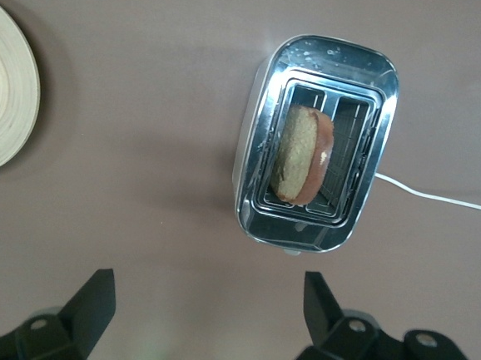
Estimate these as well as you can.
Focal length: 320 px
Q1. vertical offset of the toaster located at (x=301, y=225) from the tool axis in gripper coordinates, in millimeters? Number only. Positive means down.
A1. 42

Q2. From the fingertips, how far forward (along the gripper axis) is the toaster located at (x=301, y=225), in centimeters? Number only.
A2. 21.7

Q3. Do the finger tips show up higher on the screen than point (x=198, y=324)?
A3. yes

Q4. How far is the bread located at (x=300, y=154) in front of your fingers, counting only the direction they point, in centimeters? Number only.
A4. 18.5

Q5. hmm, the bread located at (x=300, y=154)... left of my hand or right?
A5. right

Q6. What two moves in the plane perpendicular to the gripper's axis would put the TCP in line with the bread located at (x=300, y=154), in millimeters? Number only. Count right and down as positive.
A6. [83, -47]

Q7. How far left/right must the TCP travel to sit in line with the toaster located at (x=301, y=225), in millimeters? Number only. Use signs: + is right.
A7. 93

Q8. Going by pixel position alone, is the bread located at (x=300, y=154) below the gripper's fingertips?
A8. no

